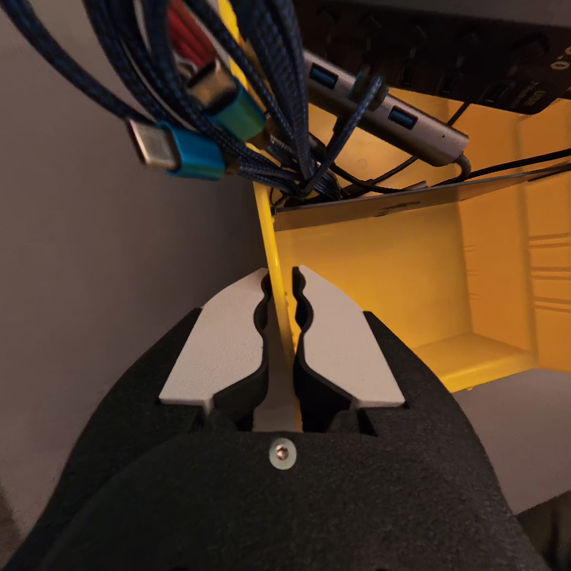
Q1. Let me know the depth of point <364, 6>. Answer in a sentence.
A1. I'd say 0.101 m.

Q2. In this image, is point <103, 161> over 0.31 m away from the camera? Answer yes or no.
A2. No

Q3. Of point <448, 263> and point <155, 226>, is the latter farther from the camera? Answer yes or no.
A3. No

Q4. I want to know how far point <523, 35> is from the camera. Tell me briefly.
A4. Roughly 0.093 m from the viewpoint.

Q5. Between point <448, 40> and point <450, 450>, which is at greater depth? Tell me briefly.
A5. Point <448, 40>, I'd say.

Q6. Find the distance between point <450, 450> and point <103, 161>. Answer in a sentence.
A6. It comes to 0.250 m.

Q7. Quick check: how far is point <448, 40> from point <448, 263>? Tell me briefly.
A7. Best guess: 0.176 m.

